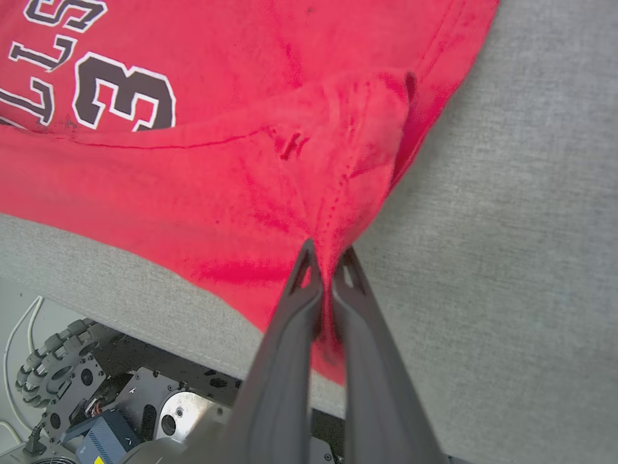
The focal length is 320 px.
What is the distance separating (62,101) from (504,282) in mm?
269

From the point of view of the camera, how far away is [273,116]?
0.15 m

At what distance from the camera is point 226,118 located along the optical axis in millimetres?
160

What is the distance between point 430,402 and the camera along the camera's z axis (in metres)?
0.14

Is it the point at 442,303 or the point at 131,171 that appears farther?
the point at 131,171

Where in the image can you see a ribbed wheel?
[49,367]

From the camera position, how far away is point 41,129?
20.3 centimetres

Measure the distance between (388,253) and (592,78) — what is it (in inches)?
4.25

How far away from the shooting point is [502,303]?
130 millimetres

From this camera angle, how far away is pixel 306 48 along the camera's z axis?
0.488 ft

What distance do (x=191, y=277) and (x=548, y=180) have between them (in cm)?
17.5

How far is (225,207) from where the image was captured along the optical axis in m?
0.16

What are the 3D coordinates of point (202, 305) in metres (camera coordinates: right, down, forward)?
(-0.060, 0.041, 0.180)

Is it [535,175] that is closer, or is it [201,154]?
[535,175]

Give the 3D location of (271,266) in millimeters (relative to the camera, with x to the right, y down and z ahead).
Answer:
(-18, 17, 156)

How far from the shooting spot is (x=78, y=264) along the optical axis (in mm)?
211

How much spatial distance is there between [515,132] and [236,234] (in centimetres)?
13.3

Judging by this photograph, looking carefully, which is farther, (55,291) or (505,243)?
(55,291)
